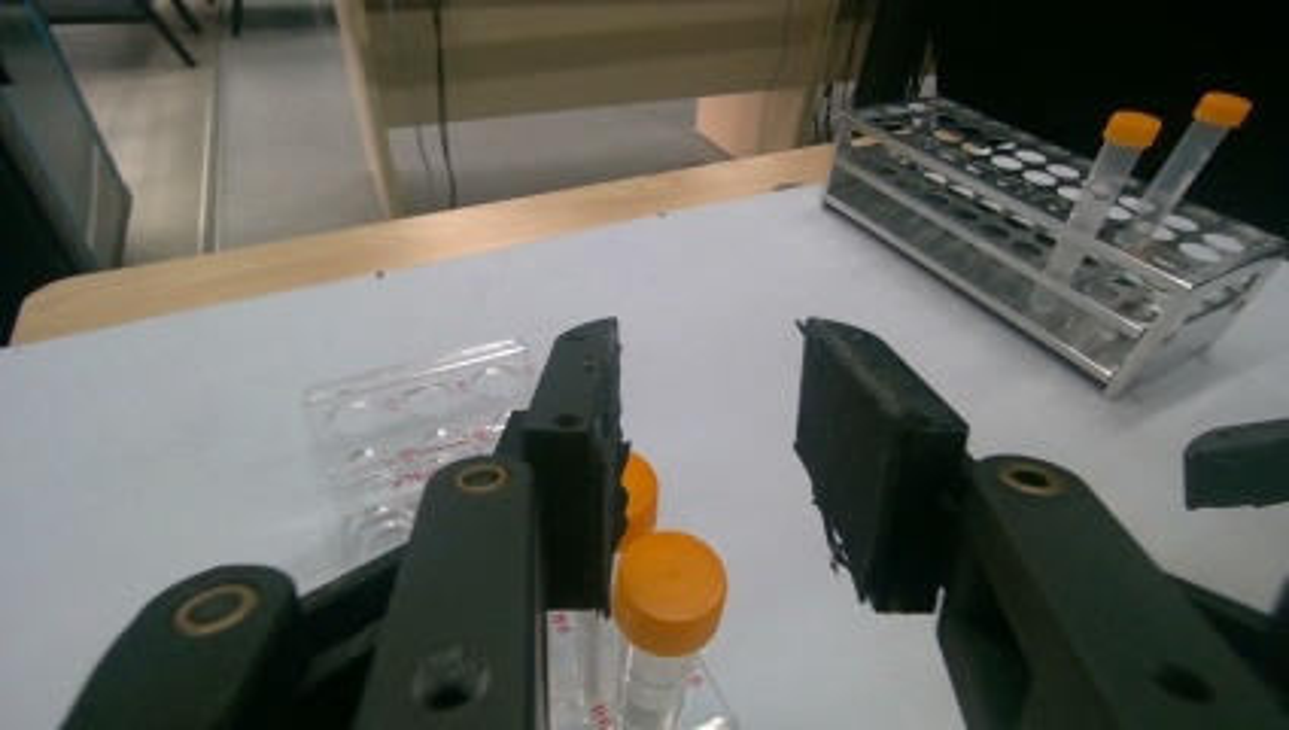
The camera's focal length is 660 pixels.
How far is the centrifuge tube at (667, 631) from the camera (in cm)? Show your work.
True size ≈ 1.7 cm
Opposite edges: (621, 631), (715, 631)
Size in the image = 715 − 621 = 94 px
Distance from the camera = focal length × true size ÷ size in the image = 660 × 1.7 ÷ 94 = 11.9 cm
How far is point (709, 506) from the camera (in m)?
0.286
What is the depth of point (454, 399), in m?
0.229
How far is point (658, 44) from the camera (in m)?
1.540
